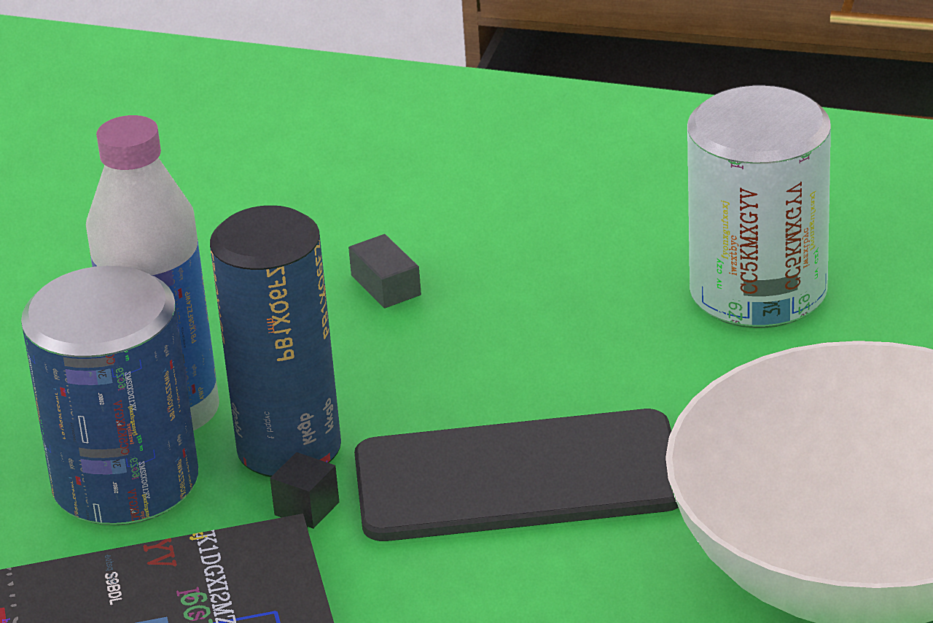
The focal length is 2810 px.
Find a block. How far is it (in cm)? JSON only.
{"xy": [305, 489], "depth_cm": 136.5}
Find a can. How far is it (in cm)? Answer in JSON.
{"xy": [275, 336], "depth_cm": 135.5}
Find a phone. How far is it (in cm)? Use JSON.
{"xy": [514, 475], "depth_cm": 138.8}
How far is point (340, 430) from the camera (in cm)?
142.1
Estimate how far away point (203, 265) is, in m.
1.57
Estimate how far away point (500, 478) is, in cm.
138.7
